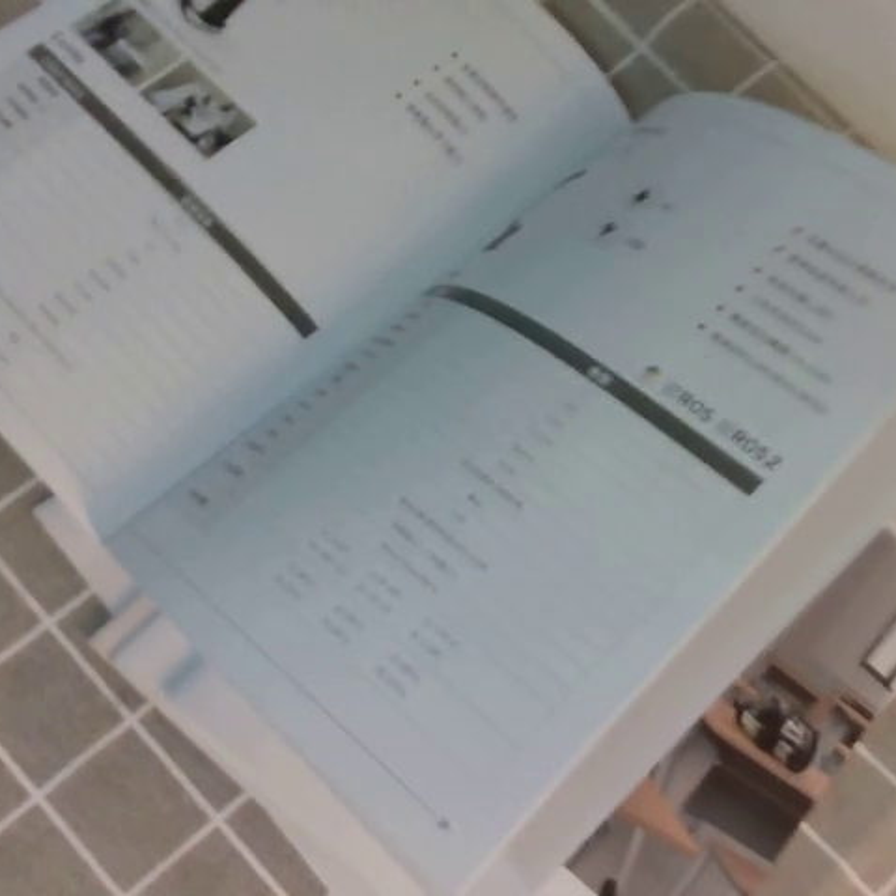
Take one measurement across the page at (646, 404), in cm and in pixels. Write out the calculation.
True size ≈ 32.1 cm
Edges: (291, 744), (892, 170)
Size in the image = √((892 - 291)² + (744 - 170)²) = 831 px
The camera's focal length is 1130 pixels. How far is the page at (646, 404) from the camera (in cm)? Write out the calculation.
Depth = focal length · true size / size in the image = 1130 · 32.1 / 831 = 43.6 cm
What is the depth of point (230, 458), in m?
0.437
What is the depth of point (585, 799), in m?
0.386
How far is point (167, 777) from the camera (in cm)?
41.0
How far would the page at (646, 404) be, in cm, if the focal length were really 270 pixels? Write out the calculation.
Depth = focal length · true size / size in the image = 270 · 32.1 / 831 = 10.4 cm
